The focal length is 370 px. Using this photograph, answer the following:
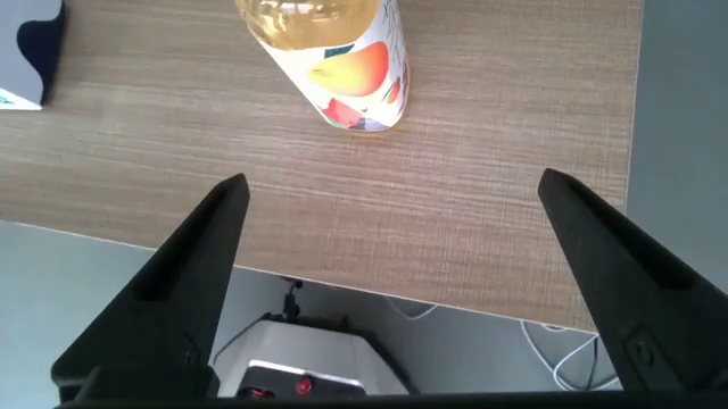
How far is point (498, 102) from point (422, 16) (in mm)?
86

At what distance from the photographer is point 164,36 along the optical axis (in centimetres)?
32.4

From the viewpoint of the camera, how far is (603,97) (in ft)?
0.742

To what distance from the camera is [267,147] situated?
0.908 feet

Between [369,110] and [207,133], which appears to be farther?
[207,133]

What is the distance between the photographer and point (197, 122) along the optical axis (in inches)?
11.72

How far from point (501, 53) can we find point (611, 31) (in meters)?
0.068

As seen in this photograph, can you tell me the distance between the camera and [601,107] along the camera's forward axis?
0.740 feet

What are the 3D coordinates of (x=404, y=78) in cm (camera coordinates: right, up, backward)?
(2.7, 7.7, -22.8)

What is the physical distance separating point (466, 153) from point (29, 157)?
0.387m

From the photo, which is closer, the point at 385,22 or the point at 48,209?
the point at 385,22

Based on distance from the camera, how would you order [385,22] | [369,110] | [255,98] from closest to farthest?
[385,22] → [369,110] → [255,98]

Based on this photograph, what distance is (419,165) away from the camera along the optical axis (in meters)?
0.246

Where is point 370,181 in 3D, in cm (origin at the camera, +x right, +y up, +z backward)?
(0.7, 1.5, -25.2)

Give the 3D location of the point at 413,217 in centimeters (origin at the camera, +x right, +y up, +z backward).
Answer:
(3.5, -0.9, -24.1)

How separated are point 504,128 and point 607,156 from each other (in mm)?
62

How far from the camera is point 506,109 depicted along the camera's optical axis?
9.40 inches

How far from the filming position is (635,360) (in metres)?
0.080

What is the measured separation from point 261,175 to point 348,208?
0.073m

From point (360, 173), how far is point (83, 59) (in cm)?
29.7

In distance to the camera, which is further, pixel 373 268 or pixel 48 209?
pixel 48 209

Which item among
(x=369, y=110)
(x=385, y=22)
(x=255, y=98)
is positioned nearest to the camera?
(x=385, y=22)

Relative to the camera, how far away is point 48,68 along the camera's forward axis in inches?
13.48
